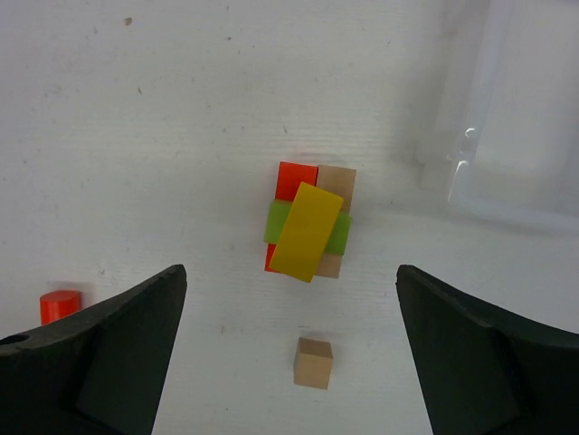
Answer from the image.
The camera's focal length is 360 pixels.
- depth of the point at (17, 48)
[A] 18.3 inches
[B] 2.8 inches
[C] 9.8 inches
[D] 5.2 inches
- C
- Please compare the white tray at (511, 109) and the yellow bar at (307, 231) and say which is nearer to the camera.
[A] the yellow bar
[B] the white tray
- A
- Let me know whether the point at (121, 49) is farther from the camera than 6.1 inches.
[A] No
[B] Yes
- B
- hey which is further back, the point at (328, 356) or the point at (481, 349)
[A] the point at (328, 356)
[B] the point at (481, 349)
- A
